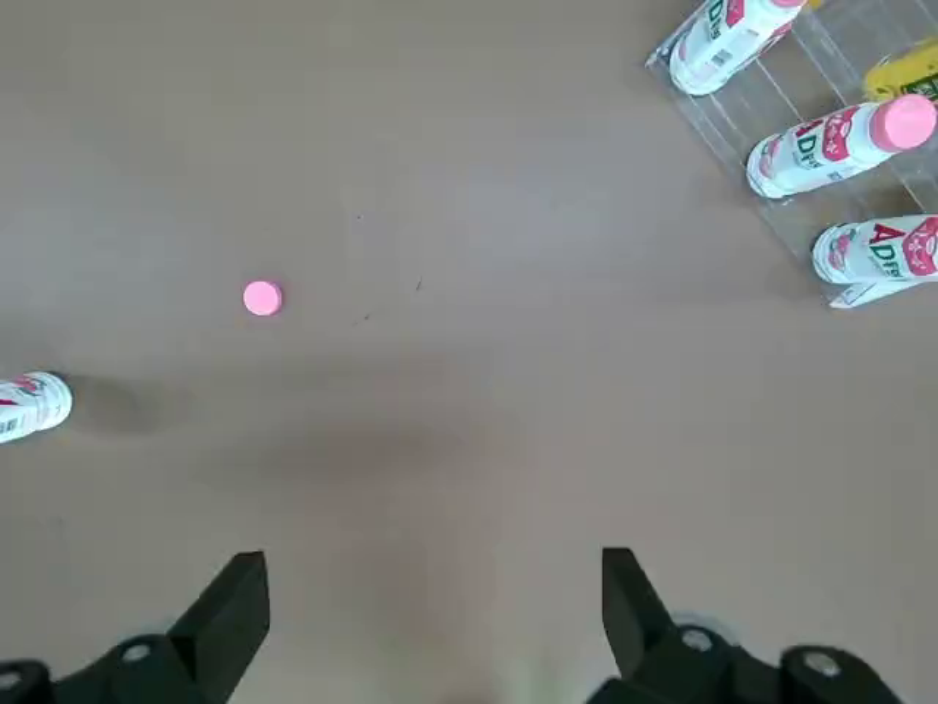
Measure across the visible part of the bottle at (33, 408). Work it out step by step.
Actual size ≈ 6.5 cm
Edges: (22, 374), (40, 430)
Size in pixels = √((40 − 22)² + (430 − 374)²) = 59 px
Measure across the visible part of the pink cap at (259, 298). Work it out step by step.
Actual size ≈ 4.6 cm
Edges: (242, 298), (283, 298)
Size in pixels = 283 − 242 = 41 px
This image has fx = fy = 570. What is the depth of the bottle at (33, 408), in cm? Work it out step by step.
Distance = focal length × actual size / size in pixels = 570 × 6.5 / 59 = 62.8 cm
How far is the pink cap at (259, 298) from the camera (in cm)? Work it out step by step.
Distance = focal length × actual size / size in pixels = 570 × 4.6 / 41 = 64.0 cm
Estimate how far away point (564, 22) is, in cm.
59.8
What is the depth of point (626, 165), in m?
0.619
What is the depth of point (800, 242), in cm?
62.6
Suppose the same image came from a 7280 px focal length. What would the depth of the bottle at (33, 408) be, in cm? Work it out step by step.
Distance = focal length × actual size / size in pixels = 7280 × 6.5 / 59 = 802.0 cm
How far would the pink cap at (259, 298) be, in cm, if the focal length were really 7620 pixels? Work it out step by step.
Distance = focal length × actual size / size in pixels = 7620 × 4.6 / 41 = 854.9 cm
